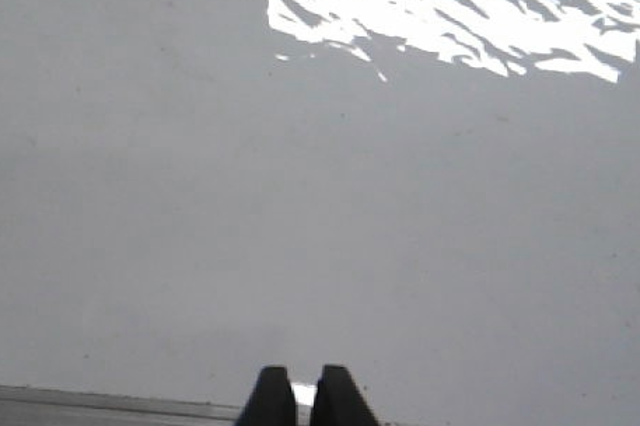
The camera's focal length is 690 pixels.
<question>Figure out whether the rail at (27,422) lies left or right of the hand.</question>
<answer>left</answer>
<question>How far in front of the end effector tip, along its axis, is the rail at (27,422)? Answer in centimeters. Leave out the unit.</question>
<answer>2.6</answer>
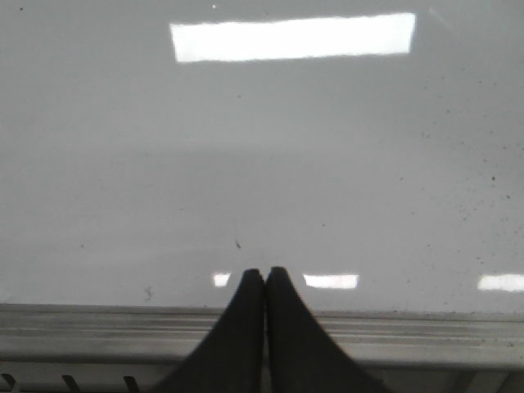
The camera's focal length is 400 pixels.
<question>Figure out whether the rail at (408,327) lies left or right of the hand.</question>
<answer>right</answer>
<question>How far in front of the end effector tip, along its axis, is the rail at (408,327)? Answer in centimeters. Leave out the unit.</question>
<answer>3.4</answer>
